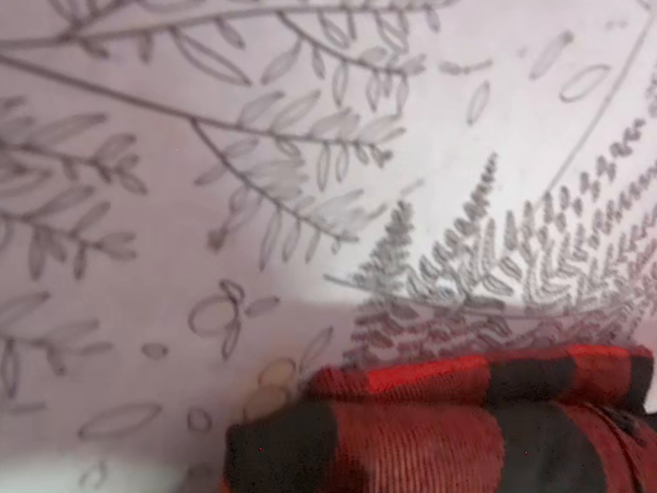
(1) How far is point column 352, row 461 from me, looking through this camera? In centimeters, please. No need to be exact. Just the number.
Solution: 9
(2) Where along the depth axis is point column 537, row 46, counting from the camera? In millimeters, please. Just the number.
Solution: 81
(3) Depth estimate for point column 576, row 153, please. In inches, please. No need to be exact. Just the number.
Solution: 4
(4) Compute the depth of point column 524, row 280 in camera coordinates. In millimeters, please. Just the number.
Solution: 121
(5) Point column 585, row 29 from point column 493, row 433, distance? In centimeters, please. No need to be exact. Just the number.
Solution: 7
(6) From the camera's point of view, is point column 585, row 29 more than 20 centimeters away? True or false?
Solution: False.
